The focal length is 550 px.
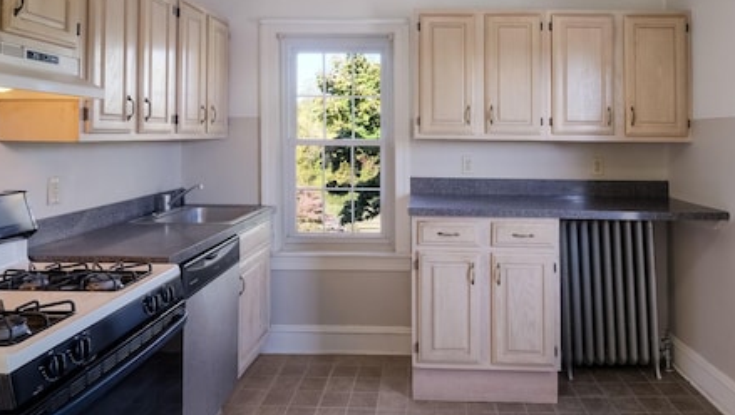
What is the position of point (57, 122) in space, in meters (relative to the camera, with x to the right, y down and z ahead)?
(-1.16, -0.32, 1.98)

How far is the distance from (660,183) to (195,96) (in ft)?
9.43

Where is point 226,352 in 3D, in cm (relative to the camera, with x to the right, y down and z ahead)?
(-67, 68, 260)

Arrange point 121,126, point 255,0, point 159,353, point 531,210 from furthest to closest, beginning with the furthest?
point 255,0 → point 531,210 → point 121,126 → point 159,353

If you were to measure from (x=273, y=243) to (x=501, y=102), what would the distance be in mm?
1679

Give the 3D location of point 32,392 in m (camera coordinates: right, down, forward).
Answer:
(-0.74, 0.41, 1.19)

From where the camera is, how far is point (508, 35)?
3163 millimetres

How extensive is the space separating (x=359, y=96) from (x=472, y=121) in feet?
2.71

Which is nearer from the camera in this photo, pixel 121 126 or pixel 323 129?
pixel 121 126

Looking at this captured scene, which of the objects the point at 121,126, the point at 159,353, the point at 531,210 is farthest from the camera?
the point at 531,210

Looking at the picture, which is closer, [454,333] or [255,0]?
[454,333]

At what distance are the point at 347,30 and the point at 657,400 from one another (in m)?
2.74

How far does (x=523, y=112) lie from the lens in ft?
10.5

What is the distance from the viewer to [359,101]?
3.63 m

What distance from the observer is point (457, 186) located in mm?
3537

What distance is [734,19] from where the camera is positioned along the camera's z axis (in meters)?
2.77

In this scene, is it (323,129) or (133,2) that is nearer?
(133,2)

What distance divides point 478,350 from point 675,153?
1744 millimetres

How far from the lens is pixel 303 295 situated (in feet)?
11.9

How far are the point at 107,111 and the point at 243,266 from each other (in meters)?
1.07

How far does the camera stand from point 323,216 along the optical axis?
12.2 ft

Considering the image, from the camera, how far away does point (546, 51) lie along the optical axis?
3172mm

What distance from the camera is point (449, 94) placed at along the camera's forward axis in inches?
126
